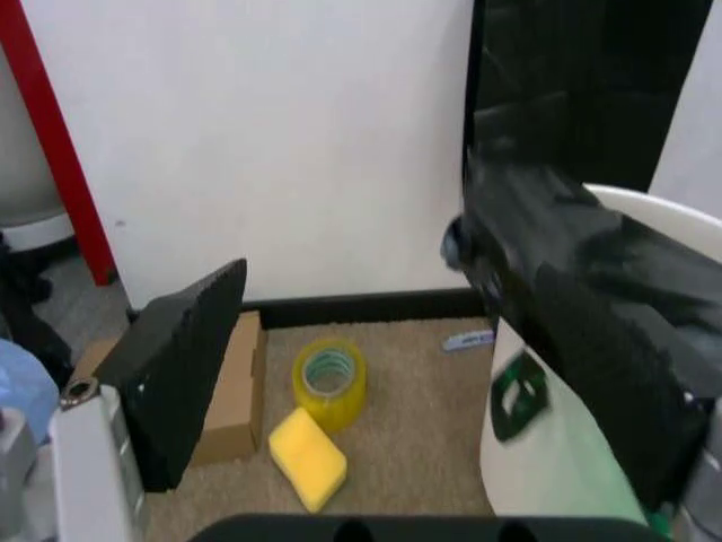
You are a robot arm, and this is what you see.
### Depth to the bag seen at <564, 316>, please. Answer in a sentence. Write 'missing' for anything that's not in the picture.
Relative to the camera, the bag seen at <564, 316> sits at a depth of 10.4 centimeters.

